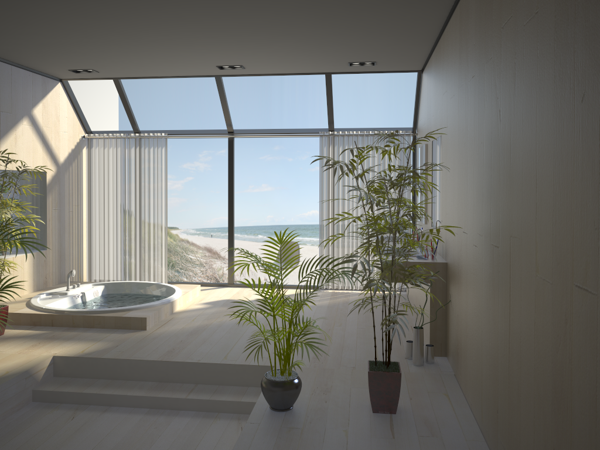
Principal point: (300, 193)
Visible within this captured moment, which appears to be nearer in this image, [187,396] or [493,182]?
[493,182]

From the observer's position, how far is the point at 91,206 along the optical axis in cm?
722

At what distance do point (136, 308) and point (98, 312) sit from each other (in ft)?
1.21

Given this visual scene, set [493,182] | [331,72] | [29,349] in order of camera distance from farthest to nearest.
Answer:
[331,72] > [29,349] > [493,182]

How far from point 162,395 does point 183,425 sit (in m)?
0.37

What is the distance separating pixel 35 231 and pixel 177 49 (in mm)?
2937

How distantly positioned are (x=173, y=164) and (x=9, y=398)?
13.3 meters

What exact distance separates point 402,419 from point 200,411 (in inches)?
60.5

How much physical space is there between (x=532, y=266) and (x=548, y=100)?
66 centimetres

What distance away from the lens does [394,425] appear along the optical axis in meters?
3.03

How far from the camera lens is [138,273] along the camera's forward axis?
7199 mm

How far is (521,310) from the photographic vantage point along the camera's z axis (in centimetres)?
222

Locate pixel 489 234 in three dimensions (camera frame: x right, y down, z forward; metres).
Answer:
(1.02, 0.22, 2.79)

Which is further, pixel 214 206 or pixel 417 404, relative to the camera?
pixel 214 206

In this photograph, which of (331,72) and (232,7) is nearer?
(232,7)

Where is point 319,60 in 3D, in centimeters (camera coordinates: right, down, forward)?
(21, -145, 564)

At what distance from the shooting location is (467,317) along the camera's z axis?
337 cm

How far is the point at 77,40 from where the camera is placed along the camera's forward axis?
486cm

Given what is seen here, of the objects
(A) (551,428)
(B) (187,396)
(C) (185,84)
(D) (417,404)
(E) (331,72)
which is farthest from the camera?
(C) (185,84)

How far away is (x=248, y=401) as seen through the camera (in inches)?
148

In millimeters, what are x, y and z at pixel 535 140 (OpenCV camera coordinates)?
(930, -209, 2045)

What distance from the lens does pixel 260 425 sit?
3018 millimetres

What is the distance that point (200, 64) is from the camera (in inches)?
230
